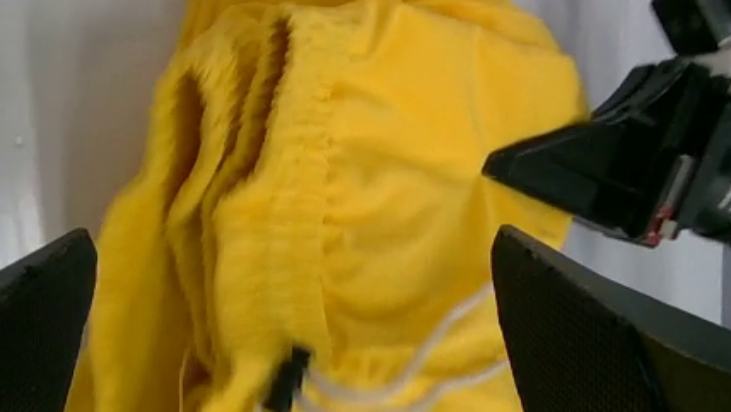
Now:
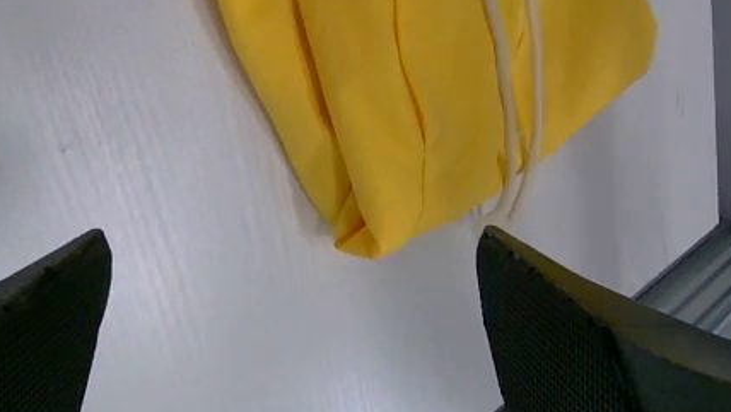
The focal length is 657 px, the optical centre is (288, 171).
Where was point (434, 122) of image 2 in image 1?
hidden
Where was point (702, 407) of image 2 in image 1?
on the gripper
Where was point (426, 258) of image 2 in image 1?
out of view
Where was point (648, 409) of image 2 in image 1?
on the gripper
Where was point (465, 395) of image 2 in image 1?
out of view
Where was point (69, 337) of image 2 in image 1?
on the gripper
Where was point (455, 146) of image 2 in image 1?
hidden
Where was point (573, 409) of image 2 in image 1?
on the gripper
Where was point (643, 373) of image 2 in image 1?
on the gripper
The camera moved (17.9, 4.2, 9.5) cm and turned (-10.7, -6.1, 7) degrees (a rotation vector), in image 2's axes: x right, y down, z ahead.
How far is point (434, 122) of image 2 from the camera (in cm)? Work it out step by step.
In image 1: hidden, so can't triangulate
Depth ~ 29.0 cm
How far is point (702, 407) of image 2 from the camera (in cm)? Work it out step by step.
In image 1: it moves with the camera, so can't triangulate
Depth ~ 6.5 cm
